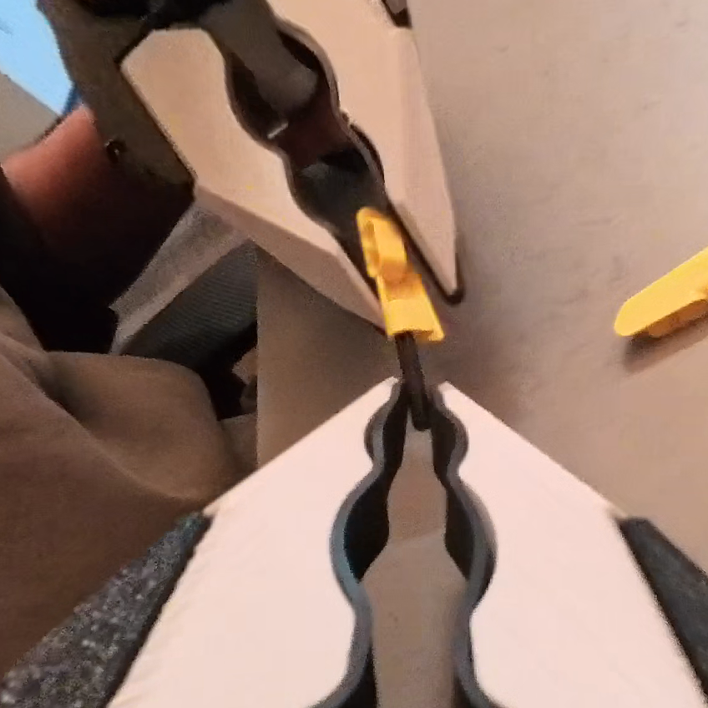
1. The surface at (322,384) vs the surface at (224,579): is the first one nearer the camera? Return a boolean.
false
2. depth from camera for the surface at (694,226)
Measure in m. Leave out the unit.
0.17
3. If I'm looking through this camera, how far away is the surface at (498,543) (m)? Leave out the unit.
0.09
